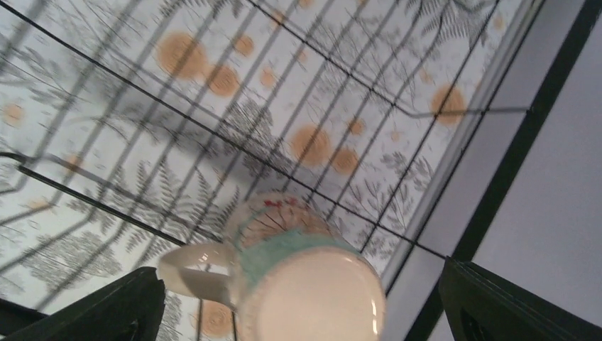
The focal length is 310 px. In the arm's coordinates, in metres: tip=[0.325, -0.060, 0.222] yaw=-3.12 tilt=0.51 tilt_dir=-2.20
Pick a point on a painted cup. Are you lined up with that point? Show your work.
Painted cup: pixel (299, 288)
Going straight down, the gripper lands at: (253, 213)
Gap right in the image ≈ 0.011 m
Gap up in the image ≈ -0.024 m
Image right, in the arm's axes = (cos(yaw), sin(yaw)) = (cos(-3.12), sin(-3.12)) = (-1.000, -0.022)
Image up, in the arm's axes = (-sin(yaw), cos(yaw)) = (0.022, -1.000)
Move = gap right · image right + gap up · image up = 0.011 · (-1.000, -0.022) + (-0.024) · (0.022, -1.000) = (-0.012, 0.024) m
Target = tip + move = (0.325, -0.060) + (-0.012, 0.024) = (0.313, -0.036) m
Length of the move = √((-0.012)² + 0.024²) = 0.027 m
Lined up (within 0.02 m)? 0.027 ≥ 0.02, so no
